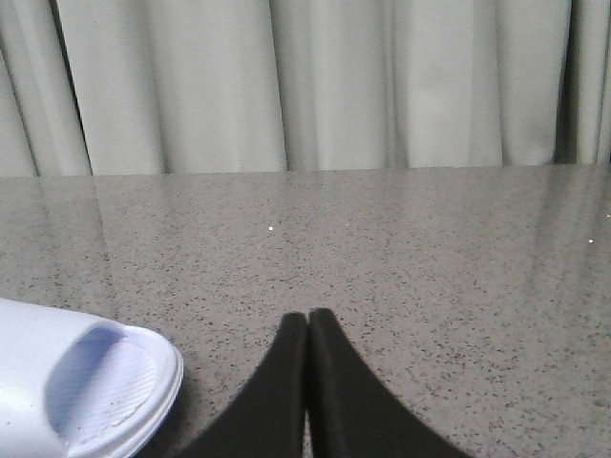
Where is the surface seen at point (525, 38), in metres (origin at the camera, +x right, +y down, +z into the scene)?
(0.273, -0.227, 0.594)

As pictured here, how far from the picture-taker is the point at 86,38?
57.5 cm

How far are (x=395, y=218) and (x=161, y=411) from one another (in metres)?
0.312

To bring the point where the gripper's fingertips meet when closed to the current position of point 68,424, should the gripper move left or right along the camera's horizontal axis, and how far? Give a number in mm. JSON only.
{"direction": "left", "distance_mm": 103}

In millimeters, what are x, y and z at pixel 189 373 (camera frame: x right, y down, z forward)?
(-65, 84, 256)

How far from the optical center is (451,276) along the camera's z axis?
0.349 meters

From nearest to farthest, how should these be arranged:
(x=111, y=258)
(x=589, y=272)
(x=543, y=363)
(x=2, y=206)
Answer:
(x=543, y=363)
(x=589, y=272)
(x=111, y=258)
(x=2, y=206)

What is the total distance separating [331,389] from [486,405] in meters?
0.180

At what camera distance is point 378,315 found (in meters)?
0.302

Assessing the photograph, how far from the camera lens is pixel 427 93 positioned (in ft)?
2.010

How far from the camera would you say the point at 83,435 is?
0.197 metres

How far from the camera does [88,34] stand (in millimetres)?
573

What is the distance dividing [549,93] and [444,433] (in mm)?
554

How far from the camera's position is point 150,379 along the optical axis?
0.715 feet

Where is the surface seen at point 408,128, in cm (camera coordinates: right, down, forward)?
(13.5, -12.4, 63.8)

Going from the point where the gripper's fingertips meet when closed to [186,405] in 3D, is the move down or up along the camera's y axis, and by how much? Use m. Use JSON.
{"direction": "down", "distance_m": 0.060}

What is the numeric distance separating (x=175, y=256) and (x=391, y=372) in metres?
0.219

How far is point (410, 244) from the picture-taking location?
0.403 metres

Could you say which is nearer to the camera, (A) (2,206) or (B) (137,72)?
(A) (2,206)

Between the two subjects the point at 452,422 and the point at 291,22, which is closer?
the point at 452,422

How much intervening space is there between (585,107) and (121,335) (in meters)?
0.636

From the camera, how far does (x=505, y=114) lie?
24.73 inches

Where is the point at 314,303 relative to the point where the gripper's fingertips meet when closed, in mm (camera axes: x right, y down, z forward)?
(3, 26, 201)

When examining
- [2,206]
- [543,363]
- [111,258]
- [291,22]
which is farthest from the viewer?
[291,22]

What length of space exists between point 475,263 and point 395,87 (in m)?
0.337

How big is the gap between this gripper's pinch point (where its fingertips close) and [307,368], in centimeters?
2.8

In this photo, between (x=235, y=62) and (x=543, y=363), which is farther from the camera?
(x=235, y=62)
